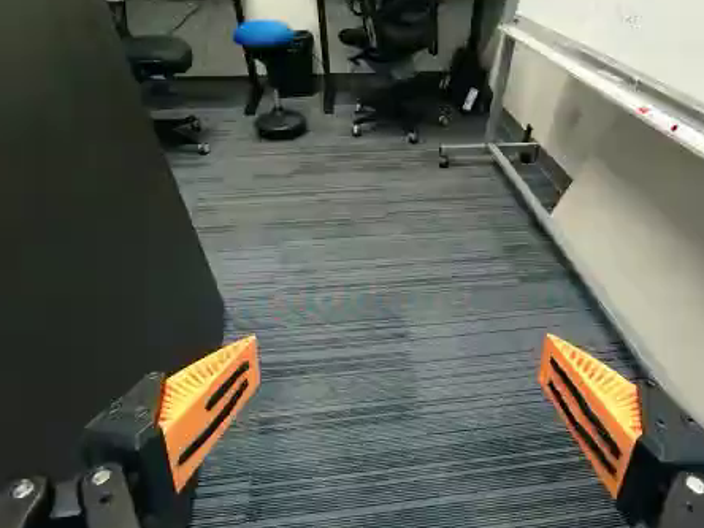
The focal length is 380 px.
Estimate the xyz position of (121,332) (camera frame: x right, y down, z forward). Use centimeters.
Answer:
(-37.1, 10.9, 65.1)

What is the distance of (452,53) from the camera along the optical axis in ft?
9.39

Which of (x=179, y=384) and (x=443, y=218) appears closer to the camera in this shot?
(x=179, y=384)

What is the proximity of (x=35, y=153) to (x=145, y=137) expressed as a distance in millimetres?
333

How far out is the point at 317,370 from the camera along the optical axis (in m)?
1.14

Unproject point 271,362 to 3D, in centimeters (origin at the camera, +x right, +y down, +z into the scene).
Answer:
(-24.0, 29.6, 117.9)

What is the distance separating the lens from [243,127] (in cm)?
251.9

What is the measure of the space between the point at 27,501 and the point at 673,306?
1.30 metres

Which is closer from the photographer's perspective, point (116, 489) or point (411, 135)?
point (116, 489)

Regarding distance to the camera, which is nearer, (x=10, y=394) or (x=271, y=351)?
(x=10, y=394)

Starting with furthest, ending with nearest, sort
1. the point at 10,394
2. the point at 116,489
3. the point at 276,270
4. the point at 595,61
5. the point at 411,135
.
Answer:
1. the point at 411,135
2. the point at 276,270
3. the point at 595,61
4. the point at 10,394
5. the point at 116,489

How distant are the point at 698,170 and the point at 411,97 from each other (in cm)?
222.0

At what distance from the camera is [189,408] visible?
0.455 ft

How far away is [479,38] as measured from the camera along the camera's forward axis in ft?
8.87

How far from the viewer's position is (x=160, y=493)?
124 mm

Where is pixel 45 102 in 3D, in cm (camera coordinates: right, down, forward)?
(-38.4, -20.5, 50.7)

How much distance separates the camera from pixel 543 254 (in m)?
1.45

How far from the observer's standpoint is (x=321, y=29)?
2648mm

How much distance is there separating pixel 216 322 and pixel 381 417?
0.56m

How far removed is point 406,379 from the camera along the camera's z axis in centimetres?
109.6

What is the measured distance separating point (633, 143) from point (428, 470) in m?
1.16

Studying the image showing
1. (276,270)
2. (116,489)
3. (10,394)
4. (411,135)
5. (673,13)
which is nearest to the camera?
(116,489)

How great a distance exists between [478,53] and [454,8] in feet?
1.14
